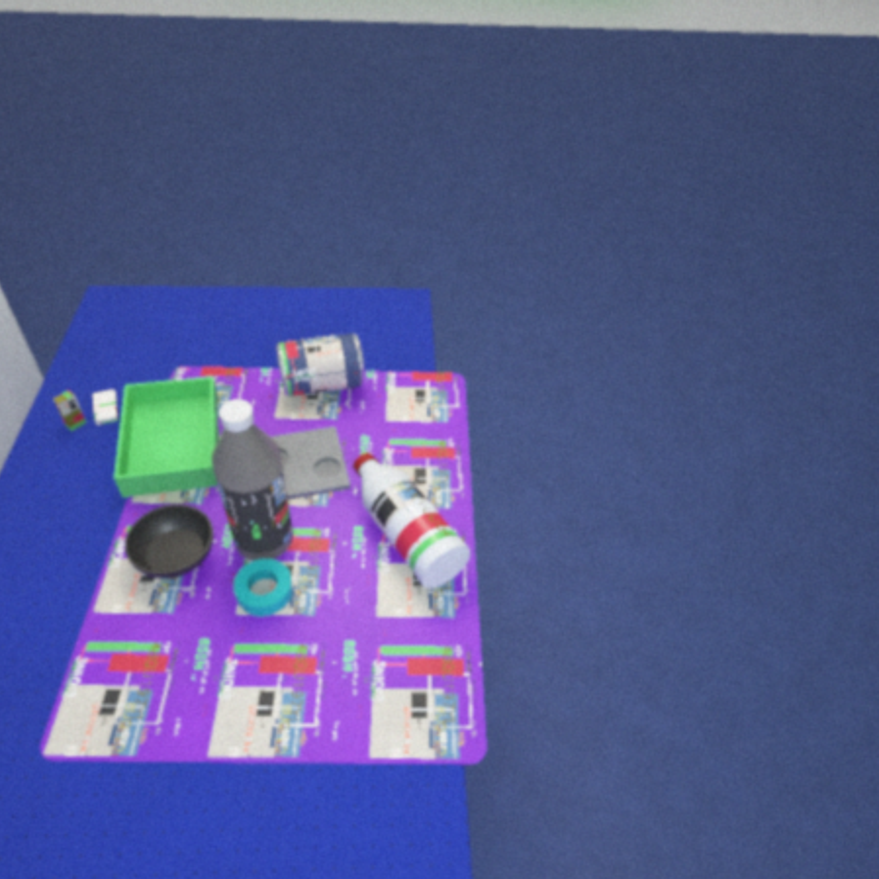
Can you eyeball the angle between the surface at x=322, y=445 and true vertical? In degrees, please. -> 90
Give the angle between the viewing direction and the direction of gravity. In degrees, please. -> 44
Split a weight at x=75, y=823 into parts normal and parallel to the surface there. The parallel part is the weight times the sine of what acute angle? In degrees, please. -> 0
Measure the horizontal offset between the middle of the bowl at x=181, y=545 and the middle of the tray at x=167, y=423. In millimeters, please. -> 181
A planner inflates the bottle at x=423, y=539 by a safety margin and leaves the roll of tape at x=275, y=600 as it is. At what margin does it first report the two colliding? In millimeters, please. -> 113
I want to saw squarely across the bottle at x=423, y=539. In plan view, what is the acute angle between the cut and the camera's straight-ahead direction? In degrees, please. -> 56
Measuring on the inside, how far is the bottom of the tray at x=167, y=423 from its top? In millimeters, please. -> 32
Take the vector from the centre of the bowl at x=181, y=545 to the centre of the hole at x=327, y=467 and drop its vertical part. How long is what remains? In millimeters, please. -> 208
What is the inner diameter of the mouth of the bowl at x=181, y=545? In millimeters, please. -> 89
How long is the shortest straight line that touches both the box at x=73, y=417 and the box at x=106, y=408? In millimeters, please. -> 13
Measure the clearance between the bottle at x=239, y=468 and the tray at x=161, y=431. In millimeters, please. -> 67
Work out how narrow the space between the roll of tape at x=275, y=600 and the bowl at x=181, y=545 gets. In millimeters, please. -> 40
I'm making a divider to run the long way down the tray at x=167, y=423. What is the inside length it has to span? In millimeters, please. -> 159
